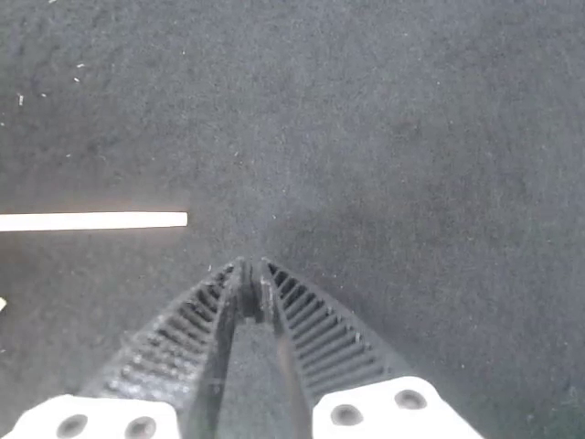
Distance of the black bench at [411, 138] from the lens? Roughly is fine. 0.15 m
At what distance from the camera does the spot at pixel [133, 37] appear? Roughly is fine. 0.16 m
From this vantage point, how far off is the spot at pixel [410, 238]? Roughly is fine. 0.15 m
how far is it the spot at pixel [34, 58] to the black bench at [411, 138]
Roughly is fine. 0.15 m
